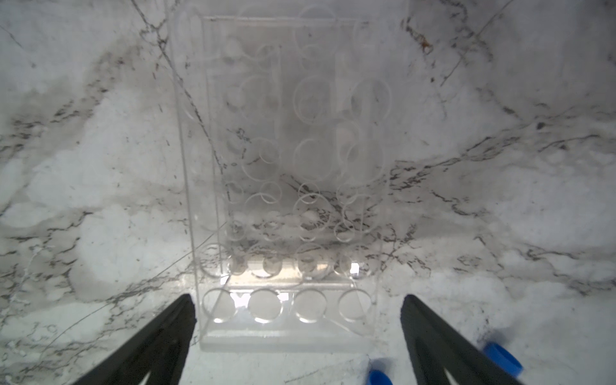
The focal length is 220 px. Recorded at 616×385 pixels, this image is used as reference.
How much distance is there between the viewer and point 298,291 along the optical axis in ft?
0.416

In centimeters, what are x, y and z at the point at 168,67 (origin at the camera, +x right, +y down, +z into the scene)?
(-6.0, -5.1, 10.0)

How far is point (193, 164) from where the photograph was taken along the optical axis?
11.0 centimetres

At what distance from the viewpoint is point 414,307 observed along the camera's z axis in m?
0.086

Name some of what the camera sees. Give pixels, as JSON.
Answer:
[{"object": "clear rack", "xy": [283, 200]}]

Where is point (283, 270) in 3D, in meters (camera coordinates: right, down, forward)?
(-0.009, 0.046, 0.124)

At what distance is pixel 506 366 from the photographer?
0.414ft

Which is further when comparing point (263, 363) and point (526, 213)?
point (263, 363)

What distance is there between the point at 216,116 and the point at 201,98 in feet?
0.035

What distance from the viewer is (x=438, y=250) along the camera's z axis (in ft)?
0.398

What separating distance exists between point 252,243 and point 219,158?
4.7cm

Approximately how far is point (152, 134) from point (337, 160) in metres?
0.092

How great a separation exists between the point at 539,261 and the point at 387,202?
0.097 meters

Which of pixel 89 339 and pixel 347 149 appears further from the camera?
pixel 89 339

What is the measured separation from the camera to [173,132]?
106mm

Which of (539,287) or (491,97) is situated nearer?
(491,97)

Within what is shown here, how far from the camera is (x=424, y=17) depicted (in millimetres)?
96

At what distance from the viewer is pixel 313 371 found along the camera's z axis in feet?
0.460
